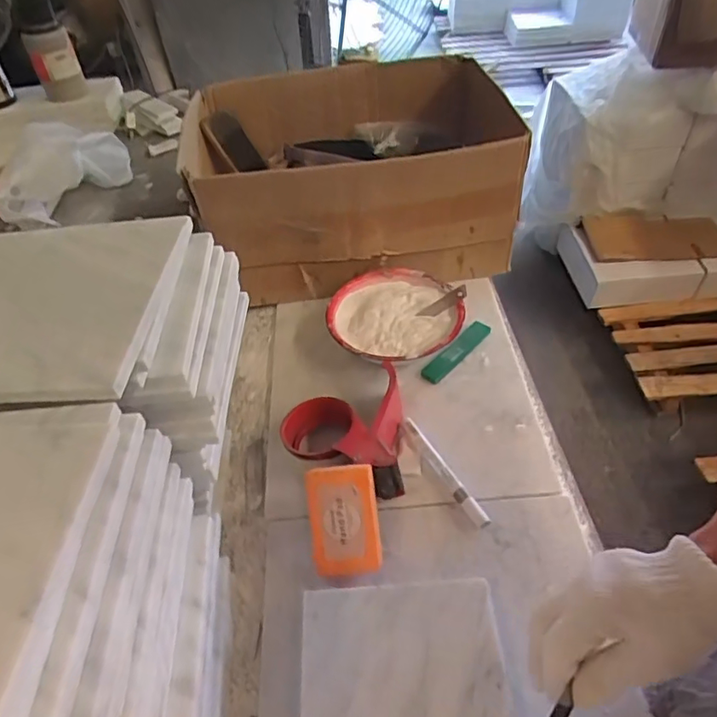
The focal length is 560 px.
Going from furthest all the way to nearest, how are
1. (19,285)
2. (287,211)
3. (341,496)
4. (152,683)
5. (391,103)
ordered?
(391,103)
(287,211)
(341,496)
(19,285)
(152,683)

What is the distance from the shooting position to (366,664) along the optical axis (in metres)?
0.42

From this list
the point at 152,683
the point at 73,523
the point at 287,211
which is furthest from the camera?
the point at 287,211

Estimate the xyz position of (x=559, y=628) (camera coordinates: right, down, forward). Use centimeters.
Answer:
(13.2, 17.7, 36.9)

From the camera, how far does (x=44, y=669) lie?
0.22m

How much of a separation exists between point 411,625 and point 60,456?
29.8 centimetres

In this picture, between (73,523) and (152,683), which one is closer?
(73,523)

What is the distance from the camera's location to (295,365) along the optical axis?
2.353 feet

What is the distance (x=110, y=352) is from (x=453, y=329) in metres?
0.46

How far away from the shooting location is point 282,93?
906 millimetres

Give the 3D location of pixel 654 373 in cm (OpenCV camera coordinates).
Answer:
(77.3, 3.9, 147.4)

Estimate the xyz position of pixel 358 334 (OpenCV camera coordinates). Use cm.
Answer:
(0.1, -3.0, 70.4)

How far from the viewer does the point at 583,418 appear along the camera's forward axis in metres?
1.51

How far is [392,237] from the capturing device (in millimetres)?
733

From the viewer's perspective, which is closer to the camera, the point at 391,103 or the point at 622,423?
the point at 391,103

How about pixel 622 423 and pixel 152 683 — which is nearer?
pixel 152 683

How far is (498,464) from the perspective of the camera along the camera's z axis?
596mm

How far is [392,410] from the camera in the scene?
633mm

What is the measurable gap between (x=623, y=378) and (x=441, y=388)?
1.04 meters

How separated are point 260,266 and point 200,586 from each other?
0.47m

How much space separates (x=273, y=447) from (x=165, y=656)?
33.1 cm

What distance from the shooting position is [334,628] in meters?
0.45

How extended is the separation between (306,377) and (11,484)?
1.474 ft
